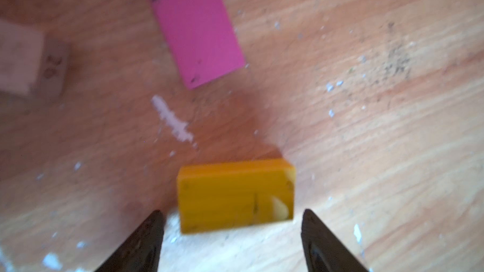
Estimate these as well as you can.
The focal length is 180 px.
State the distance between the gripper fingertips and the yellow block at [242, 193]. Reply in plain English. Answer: Straight-line range from the fingertips to the yellow block at [242, 193]: 0.019 m.
